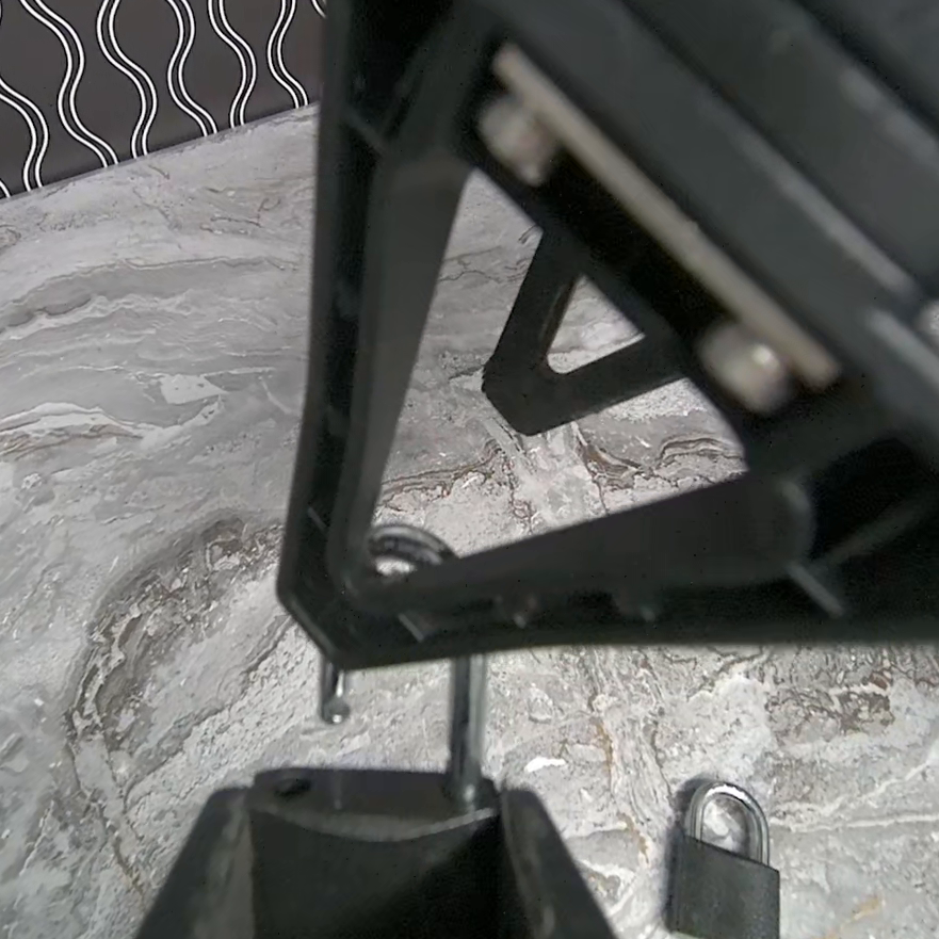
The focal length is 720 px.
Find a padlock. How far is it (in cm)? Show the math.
Location: (724, 881)
Endpoints: (670, 871), (779, 880)
Span in pixels = √((779 − 670)² + (880 − 871)²) = 109 px
Actual span ≈ 3.5 cm
Distance from the camera = focal length × actual span / span in pixels = 720 × 3.5 / 109 = 23.1 cm
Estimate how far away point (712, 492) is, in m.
0.065
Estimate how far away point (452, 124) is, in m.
0.053
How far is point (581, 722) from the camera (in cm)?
27.9
